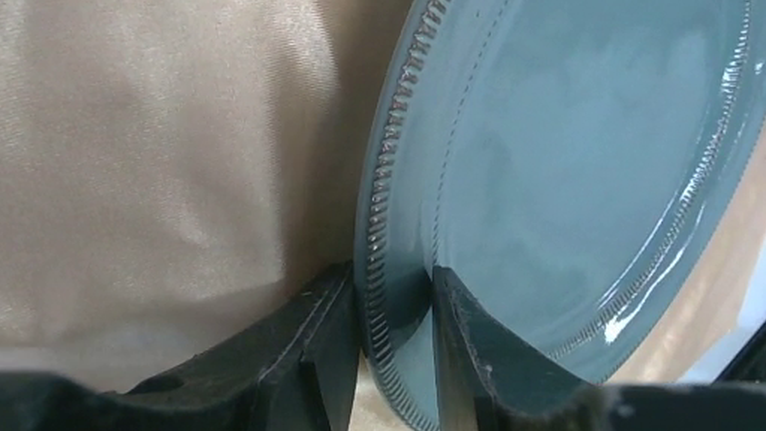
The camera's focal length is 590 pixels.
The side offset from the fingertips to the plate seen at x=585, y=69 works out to 0.056m to the right.
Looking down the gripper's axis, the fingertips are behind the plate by 0.059m.
